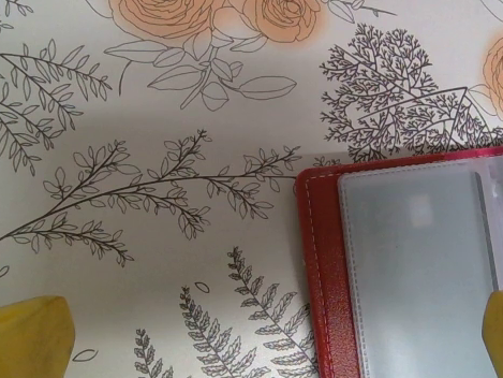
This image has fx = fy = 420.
To line up with the open card holder at 412,277, the gripper must shift right.
The approach-axis offset between the TCP and the open card holder at 412,277 is 4 cm.
